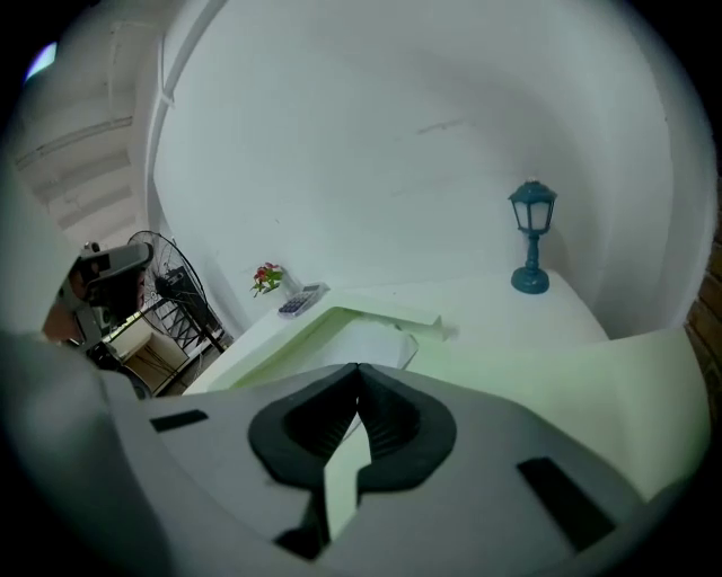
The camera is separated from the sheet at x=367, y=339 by 282 mm.
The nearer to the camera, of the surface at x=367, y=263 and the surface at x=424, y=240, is the surface at x=424, y=240.
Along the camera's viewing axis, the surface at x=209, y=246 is 785 mm out.
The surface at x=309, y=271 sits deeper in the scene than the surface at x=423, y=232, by 193 mm.
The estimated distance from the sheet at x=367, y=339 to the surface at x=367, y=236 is 238 mm.
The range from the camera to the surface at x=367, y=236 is 395 mm.
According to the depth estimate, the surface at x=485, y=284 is 300 mm from the camera.
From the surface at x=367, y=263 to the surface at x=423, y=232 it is 159 mm.
